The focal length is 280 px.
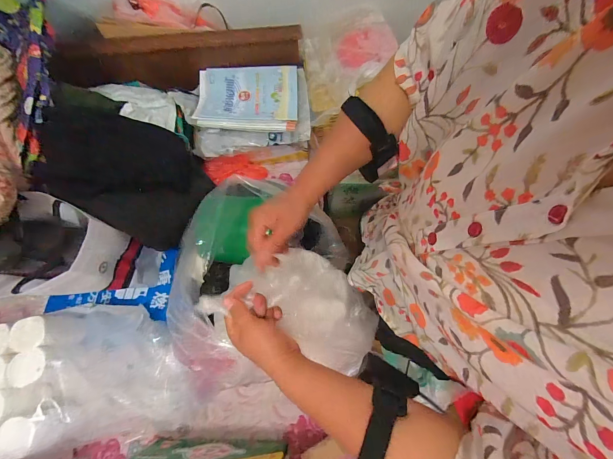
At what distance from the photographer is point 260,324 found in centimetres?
34.6

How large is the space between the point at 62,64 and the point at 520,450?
120.6 cm

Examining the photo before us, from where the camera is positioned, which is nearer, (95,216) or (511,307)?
(511,307)

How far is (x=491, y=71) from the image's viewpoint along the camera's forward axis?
0.747 feet

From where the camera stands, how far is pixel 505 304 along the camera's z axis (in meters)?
0.19

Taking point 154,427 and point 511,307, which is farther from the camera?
point 154,427

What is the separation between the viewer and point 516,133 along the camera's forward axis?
18.8 cm

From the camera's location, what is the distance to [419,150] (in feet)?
1.05

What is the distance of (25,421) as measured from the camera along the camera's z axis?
625mm

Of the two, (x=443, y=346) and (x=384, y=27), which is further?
(x=384, y=27)

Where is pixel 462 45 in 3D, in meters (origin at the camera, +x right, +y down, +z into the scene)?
(0.134, -0.158, 0.235)

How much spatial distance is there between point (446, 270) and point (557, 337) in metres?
0.08

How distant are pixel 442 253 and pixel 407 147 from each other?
5.87 inches

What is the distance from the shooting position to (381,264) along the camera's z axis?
39.6 cm

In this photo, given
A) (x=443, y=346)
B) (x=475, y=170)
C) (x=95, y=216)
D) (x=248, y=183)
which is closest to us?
(x=475, y=170)

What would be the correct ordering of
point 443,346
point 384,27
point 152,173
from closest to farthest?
point 443,346
point 152,173
point 384,27

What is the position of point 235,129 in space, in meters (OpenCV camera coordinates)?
(-0.222, -0.313, 0.864)

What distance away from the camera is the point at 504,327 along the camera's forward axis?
0.541ft

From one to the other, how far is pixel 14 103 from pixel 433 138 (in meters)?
0.95

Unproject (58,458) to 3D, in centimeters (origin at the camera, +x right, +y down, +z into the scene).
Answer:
(-59.5, 55.0, 67.5)

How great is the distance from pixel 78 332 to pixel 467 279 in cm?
92.2

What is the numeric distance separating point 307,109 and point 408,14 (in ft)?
1.98

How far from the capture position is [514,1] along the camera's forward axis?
19.4 centimetres
